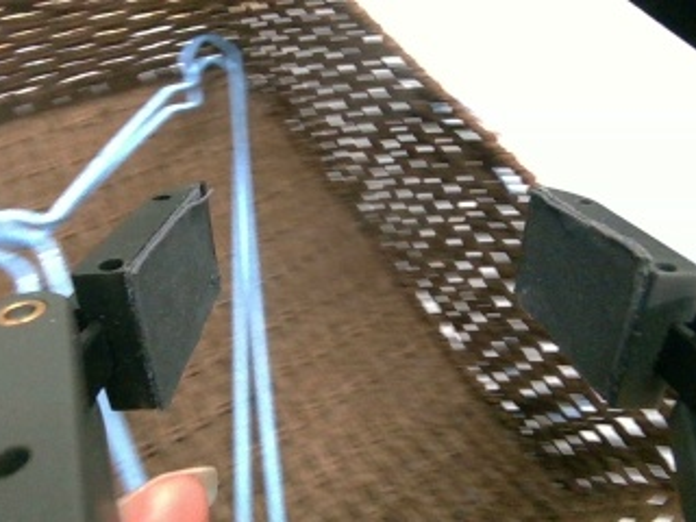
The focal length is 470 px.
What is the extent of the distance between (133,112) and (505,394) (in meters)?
0.285

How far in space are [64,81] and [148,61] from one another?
5.6 centimetres

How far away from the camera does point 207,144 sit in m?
0.307

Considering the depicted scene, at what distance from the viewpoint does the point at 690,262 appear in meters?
0.078

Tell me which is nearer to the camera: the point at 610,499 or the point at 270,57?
the point at 610,499

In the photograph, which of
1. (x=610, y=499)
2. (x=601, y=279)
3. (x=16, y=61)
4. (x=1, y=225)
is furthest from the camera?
(x=16, y=61)

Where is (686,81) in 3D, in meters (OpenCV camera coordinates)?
(0.371, -0.197, 0.519)

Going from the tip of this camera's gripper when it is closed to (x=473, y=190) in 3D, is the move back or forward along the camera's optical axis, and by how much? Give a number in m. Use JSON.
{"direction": "forward", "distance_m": 0.101}

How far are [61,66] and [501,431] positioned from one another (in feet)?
1.104

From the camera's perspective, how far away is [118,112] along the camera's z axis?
0.304 m

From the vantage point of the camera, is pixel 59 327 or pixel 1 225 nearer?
pixel 59 327

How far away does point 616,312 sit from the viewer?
8.4 centimetres

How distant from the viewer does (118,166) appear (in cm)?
28.1

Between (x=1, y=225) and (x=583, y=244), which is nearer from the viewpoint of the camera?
(x=583, y=244)

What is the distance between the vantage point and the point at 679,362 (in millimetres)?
77

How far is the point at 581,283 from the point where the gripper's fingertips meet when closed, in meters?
0.046

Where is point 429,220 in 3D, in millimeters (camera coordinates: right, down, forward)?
(42, -21, 243)

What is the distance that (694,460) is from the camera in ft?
0.230

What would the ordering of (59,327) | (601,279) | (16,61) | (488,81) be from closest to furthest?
1. (59,327)
2. (601,279)
3. (16,61)
4. (488,81)

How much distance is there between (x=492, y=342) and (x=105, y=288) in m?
0.201

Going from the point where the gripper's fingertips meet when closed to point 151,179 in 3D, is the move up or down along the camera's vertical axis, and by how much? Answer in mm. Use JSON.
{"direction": "up", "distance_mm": 45}

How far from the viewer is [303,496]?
208 mm

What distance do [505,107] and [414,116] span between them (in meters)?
0.229

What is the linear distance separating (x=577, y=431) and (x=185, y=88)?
310 mm

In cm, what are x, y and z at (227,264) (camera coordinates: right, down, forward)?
(-6.7, 0.2, 26.2)

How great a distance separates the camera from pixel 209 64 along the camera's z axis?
345mm

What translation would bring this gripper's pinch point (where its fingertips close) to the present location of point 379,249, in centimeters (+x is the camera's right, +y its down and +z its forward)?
(1.6, -0.3, 18.1)
